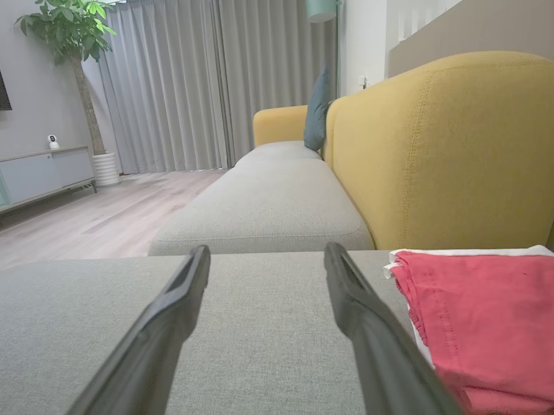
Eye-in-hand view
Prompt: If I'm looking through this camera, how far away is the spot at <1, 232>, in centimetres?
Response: 190.6 cm

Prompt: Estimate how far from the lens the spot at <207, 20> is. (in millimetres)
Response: 3462 mm

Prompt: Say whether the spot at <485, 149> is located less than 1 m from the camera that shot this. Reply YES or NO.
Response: YES

